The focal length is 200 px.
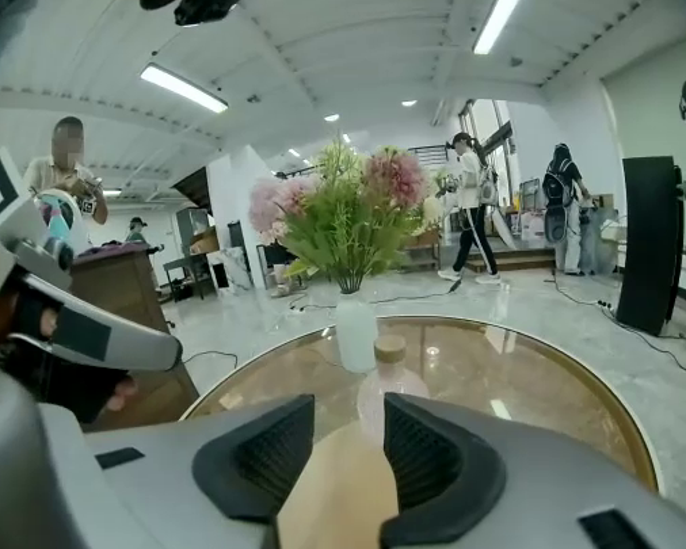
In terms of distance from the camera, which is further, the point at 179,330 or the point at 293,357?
the point at 179,330

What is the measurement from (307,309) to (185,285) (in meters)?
3.391

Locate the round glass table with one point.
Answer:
(536, 389)

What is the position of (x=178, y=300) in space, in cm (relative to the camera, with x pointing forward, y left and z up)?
(377.5, 358.8, -49.3)

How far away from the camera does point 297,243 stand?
251mm

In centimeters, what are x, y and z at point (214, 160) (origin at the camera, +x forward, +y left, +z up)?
(342.3, 248.9, 225.6)

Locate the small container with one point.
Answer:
(387, 374)

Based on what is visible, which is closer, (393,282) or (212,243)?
(393,282)

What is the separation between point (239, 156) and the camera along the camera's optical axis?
3.211m

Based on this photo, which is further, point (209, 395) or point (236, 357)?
point (236, 357)

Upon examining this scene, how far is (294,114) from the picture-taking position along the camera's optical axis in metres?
2.905

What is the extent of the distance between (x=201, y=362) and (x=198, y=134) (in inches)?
141.26

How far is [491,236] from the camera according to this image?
3.840m

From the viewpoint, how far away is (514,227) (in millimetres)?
3283

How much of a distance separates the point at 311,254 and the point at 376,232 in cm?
8.5

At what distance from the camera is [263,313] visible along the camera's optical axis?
2.081m

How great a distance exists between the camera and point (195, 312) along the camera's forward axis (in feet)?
8.615

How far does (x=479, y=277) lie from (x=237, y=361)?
2457 mm

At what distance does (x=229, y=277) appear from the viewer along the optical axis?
3193mm
